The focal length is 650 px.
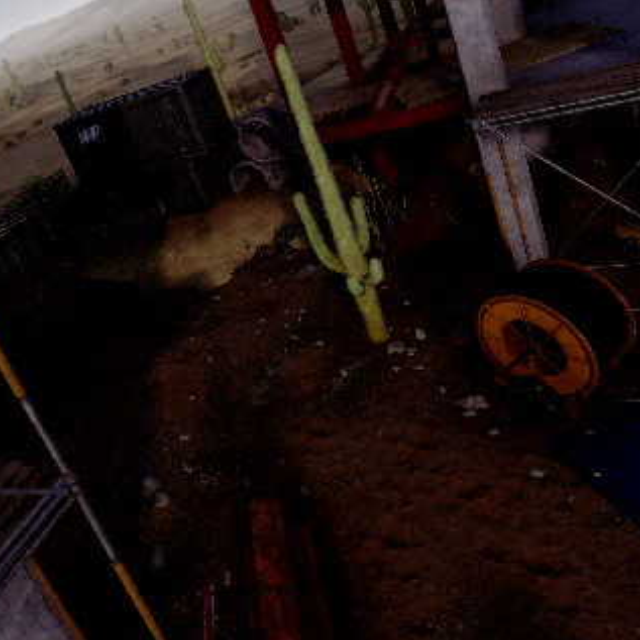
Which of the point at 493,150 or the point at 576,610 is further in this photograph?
the point at 493,150

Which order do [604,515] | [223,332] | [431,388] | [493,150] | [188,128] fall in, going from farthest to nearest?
1. [188,128]
2. [223,332]
3. [493,150]
4. [431,388]
5. [604,515]

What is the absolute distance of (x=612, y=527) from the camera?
9.35 metres

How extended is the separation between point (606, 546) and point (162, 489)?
22.7 ft

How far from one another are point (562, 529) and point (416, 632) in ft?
7.51

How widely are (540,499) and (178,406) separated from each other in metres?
7.29

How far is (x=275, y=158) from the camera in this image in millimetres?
22108

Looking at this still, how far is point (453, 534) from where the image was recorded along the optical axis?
9853mm

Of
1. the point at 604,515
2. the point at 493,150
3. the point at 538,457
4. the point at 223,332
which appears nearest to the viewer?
the point at 604,515

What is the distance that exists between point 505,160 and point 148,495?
9264 mm

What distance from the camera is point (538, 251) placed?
562 inches

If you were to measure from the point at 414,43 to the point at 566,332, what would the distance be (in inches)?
534

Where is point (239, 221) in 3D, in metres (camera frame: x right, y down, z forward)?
(-2.79, -3.39, 21.37)

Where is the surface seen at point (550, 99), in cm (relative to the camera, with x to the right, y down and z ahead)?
(369, -369, 1097)

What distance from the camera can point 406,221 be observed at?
16.4 metres

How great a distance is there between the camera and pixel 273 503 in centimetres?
975

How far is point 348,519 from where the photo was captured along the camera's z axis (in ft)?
34.4

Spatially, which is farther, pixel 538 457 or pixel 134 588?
pixel 538 457

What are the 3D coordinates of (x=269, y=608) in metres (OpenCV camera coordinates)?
(-0.70, 3.31, 8.34)

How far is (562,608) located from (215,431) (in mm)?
6441

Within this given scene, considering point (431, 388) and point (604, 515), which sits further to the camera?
point (431, 388)

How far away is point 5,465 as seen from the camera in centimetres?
616

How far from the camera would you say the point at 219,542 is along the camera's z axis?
1079 centimetres
